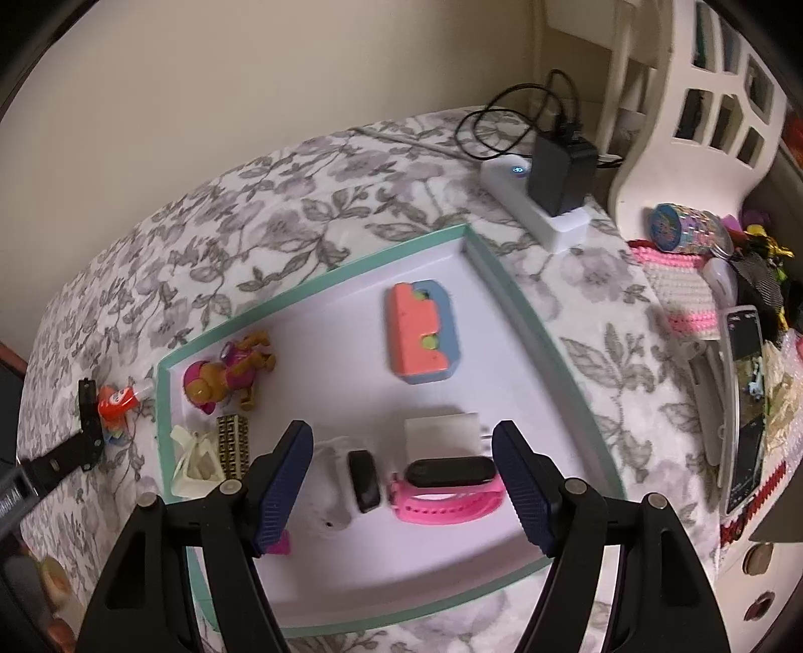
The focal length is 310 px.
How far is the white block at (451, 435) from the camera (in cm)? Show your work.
Physical size ≈ 4.2 cm
Endpoints: (405, 441), (481, 432)
Size in the image = √((481 - 405)² + (441 - 432)²) = 77 px
Depth = focal length · physical size / size in the image = 310 · 4.2 / 77 = 16.9 cm
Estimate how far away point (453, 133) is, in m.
0.34
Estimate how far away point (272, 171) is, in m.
0.36
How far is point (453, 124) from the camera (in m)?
0.35
